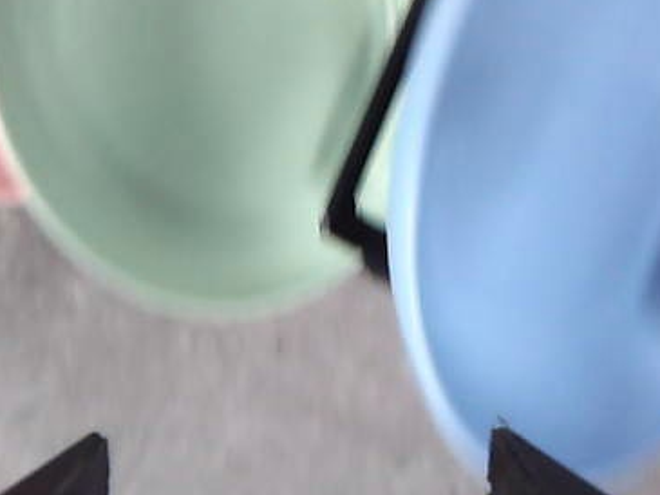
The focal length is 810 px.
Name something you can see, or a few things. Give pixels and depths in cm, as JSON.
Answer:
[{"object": "green plate", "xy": [199, 56], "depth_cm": 30.9}, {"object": "blue plate", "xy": [606, 158], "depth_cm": 27.0}]

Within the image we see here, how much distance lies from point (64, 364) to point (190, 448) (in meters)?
0.085

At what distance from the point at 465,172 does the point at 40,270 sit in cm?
28.2

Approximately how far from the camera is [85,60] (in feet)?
0.910

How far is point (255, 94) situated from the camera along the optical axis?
0.325m

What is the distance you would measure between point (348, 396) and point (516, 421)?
131mm

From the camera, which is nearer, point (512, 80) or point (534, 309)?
point (512, 80)

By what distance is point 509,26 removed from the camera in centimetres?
21.3

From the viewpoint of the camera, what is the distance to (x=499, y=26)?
20.9 centimetres

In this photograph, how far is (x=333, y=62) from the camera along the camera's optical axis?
338 mm

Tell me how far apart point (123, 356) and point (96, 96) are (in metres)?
0.161

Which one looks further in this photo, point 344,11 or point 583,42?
point 344,11

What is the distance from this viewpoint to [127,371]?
398mm

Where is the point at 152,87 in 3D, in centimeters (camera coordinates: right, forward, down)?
(-6.5, 29.8, -5.9)

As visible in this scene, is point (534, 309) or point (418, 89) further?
point (534, 309)

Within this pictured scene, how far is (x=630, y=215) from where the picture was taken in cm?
28.7

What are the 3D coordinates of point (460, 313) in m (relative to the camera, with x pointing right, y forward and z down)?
(0.036, 0.224, 0.018)

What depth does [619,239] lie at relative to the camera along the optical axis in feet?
0.938
